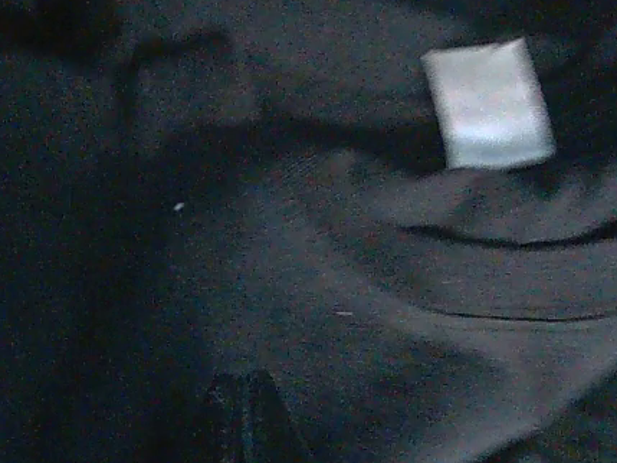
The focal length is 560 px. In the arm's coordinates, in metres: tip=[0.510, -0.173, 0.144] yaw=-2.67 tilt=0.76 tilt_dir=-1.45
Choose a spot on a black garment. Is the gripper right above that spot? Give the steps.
Black garment: pixel (424, 295)
Where the gripper would land: (177, 382)
Error right in the picture ≈ 0.067 m
Error up in the picture ≈ 0.022 m
Picture right, in the arm's axes = (cos(yaw), sin(yaw)) = (cos(-2.67), sin(-2.67)) = (-0.891, -0.454)
Picture up, in the arm's axes = (-sin(yaw), cos(yaw)) = (0.454, -0.891)
Move = error right × picture right + error up × picture up = 0.067 × (-0.891, -0.454) + 0.022 × (0.454, -0.891) = (-0.050, -0.050) m
Goal = tip + move = (0.510, -0.173) + (-0.050, -0.050) = (0.460, -0.223) m
Length of the move = √((-0.050)² + (-0.050)²) = 0.071 m
Lined up (within 0.02 m)? 0.071 ≥ 0.02, so no
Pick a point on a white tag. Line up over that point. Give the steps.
White tag: pixel (486, 104)
Where the gripper would land: (177, 382)
Error right in the picture ≈ 0.098 m
Error up in the picture ≈ 0.085 m
Picture right, in the arm's axes = (cos(yaw), sin(yaw)) = (cos(-2.67), sin(-2.67)) = (-0.891, -0.454)
Picture up, in the arm's axes = (-sin(yaw), cos(yaw)) = (0.454, -0.891)
Move = error right × picture right + error up × picture up = 0.098 × (-0.891, -0.454) + 0.085 × (0.454, -0.891) = (-0.049, -0.120) m
Goal = tip + move = (0.510, -0.173) + (-0.049, -0.120) = (0.461, -0.293) m
Length of the move = √((-0.049)² + (-0.120)²) = 0.130 m
Already lined up (within 0.02 m)? 0.130 ≥ 0.02, so no
